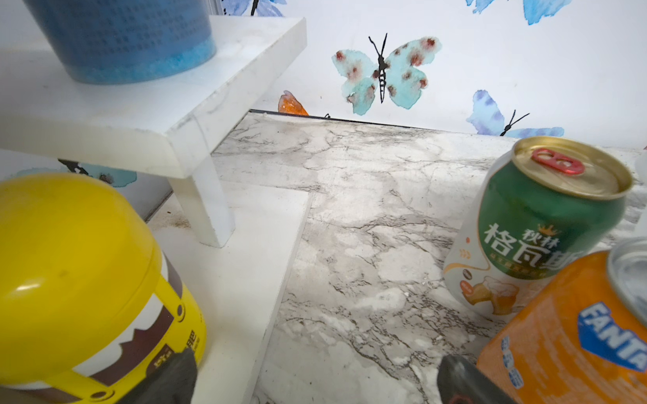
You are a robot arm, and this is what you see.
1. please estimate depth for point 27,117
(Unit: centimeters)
Maybe 9 centimeters.
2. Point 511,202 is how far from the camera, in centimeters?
Somewhere near 15 centimeters.
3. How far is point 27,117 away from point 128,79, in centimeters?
Looks like 3 centimeters.
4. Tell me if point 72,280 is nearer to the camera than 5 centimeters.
No.
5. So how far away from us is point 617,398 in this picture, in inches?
The depth is 4 inches.
